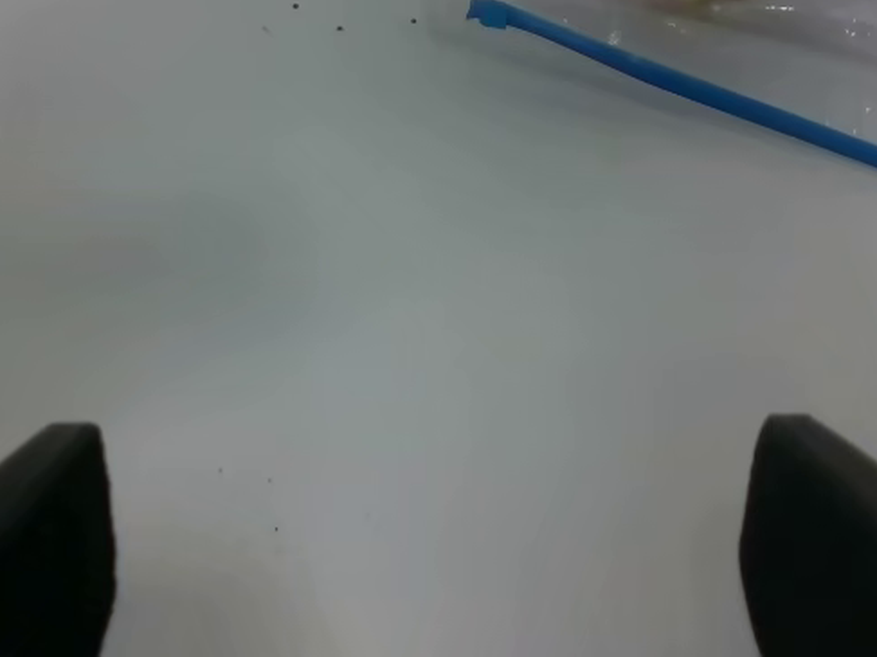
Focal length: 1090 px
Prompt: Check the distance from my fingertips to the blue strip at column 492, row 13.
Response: My estimate: 37.9 centimeters.

